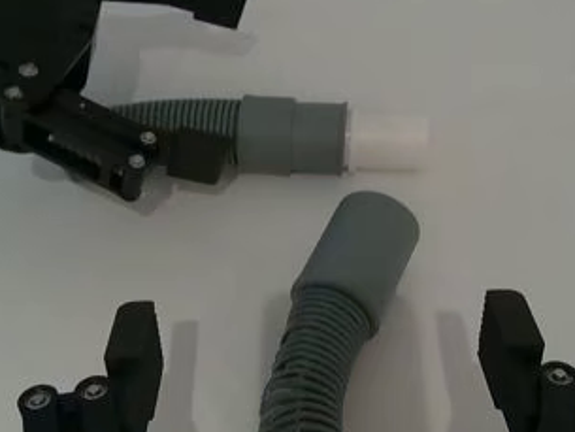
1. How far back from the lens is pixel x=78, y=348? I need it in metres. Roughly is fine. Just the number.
0.25
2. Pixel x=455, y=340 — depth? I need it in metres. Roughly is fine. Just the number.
0.25
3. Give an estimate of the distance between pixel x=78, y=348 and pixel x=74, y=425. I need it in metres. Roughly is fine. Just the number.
0.11
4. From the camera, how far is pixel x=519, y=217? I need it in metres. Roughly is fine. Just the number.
0.28
